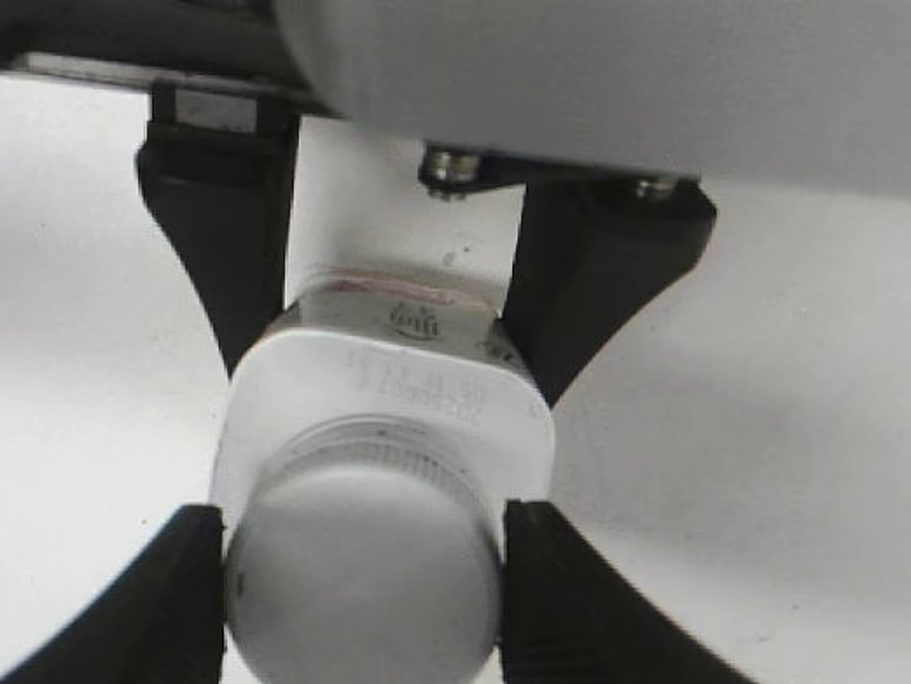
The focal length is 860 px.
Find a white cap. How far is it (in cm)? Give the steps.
Location: (364, 555)
Edges: (228, 573), (499, 573)
Span in the image = 499 - 228 = 271 px
Real span ≈ 3.5 cm
Distance = focal length × real span / span in the image = 860 × 3.5 / 271 = 11.1 cm
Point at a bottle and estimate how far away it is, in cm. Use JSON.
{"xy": [389, 420], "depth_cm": 13.0}
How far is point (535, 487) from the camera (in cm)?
14.3
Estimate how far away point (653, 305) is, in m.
0.231
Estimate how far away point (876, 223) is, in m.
0.224
